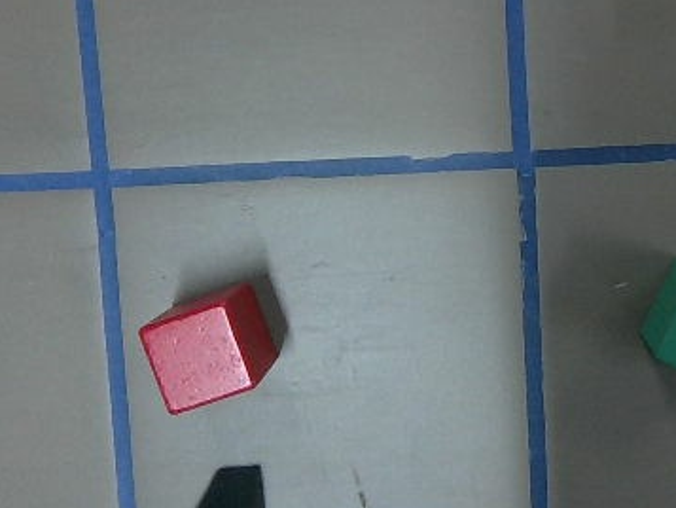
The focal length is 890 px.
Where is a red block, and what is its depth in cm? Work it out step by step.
Pixel: (211, 349)
Opposite edges: (154, 370), (267, 326)
Apparent size = sqrt((267 - 154)^2 + (370 - 326)^2) = 121 px
Actual size ≈ 6.4 cm
Distance from the camera = focal length * actual size / apparent size = 890 * 6.4 / 121 = 47.1 cm
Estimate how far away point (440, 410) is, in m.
0.503
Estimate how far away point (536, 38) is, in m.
0.473
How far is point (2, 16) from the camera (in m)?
0.478
